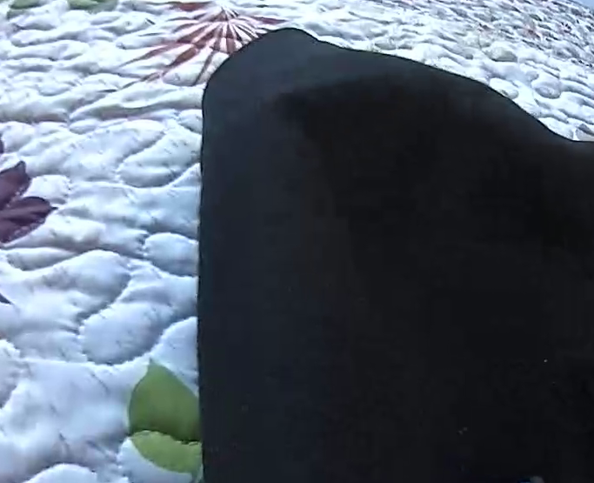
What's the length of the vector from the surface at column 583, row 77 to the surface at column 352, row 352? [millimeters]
about 329 millimeters
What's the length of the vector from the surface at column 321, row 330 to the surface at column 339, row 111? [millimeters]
about 61 millimeters
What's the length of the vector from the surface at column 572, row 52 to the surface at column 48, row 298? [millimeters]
about 398 millimeters
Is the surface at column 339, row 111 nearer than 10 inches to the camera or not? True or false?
true
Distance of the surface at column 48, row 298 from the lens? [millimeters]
about 140 millimeters
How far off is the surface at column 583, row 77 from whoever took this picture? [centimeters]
about 33.1 centimeters
